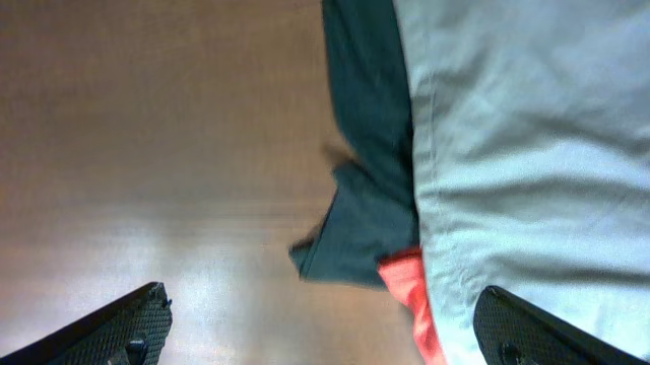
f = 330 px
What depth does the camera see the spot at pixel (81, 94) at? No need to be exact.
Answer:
13 inches.
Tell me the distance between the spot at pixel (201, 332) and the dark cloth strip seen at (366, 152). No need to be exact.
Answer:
Estimated: 12 inches.
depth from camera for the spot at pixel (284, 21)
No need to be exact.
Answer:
Roughly 10 inches from the viewpoint.
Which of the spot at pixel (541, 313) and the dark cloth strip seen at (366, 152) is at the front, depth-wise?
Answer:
The spot at pixel (541, 313) is closest.
